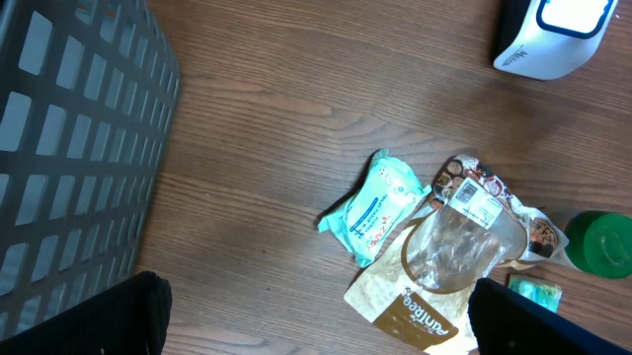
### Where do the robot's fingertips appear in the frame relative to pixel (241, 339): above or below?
above

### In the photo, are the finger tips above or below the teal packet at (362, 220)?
below

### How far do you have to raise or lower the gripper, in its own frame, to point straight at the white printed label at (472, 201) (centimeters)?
10.7 centimeters down

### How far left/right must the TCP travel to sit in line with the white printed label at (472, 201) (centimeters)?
17.2 centimeters to the right

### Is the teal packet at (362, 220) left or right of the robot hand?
right

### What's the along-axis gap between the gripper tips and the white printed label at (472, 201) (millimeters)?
236 millimeters

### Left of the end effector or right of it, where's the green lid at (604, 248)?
right

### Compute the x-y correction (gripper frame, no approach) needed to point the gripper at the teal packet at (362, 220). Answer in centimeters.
5.0 centimeters to the right; 12.5 centimeters down

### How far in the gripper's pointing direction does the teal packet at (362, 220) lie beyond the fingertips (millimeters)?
226 millimeters

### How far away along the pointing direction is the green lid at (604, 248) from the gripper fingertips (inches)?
7.2 inches

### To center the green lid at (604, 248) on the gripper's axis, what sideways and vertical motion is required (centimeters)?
28.5 centimeters to the right; 12.8 centimeters down

